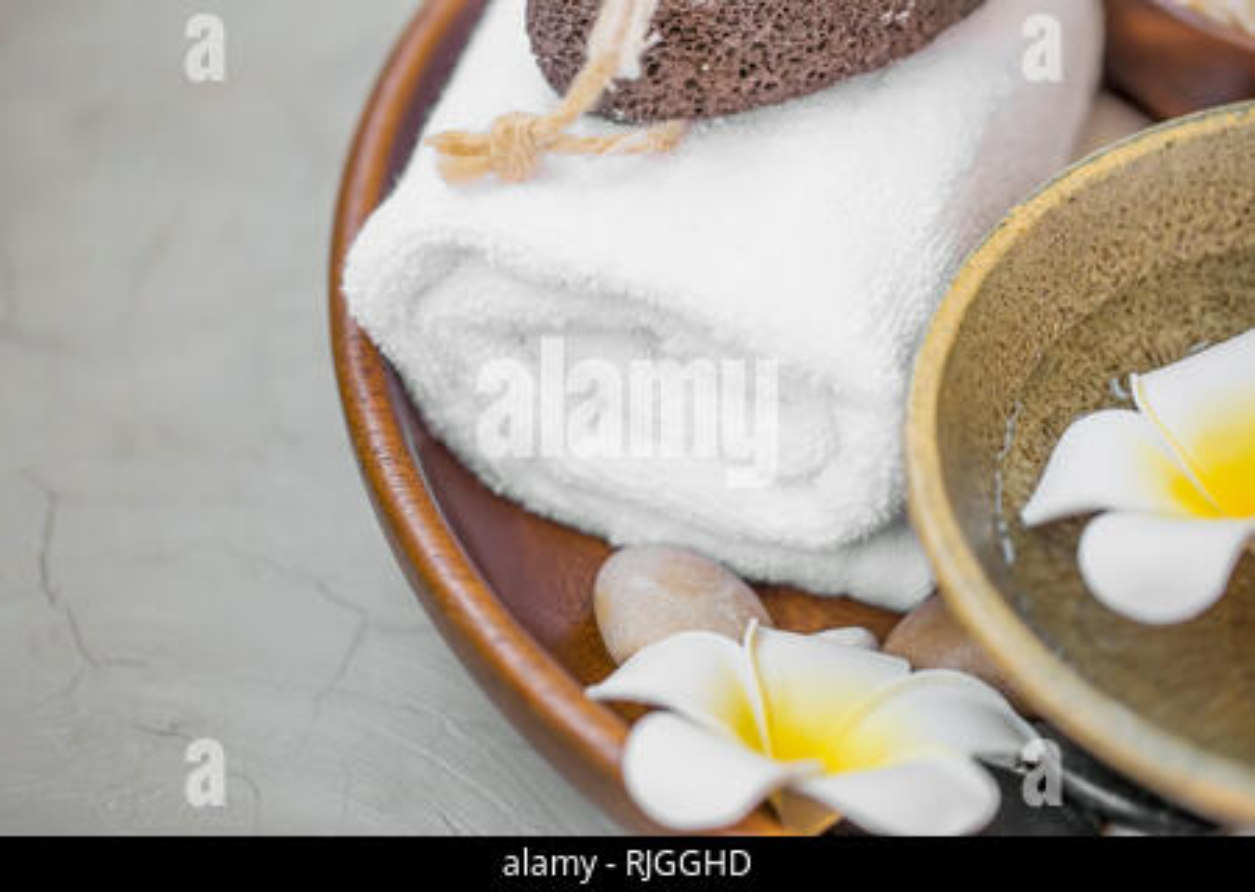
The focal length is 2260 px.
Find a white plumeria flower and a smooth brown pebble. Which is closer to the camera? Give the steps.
White plumeria flower: pixel (807, 737), depth: about 35.2 cm
Smooth brown pebble: pixel (667, 597), depth: about 38.8 cm
Depths: 35.2 < 38.8
Answer: white plumeria flower
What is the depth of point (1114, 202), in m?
0.383
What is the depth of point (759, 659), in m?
0.363
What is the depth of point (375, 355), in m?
0.407
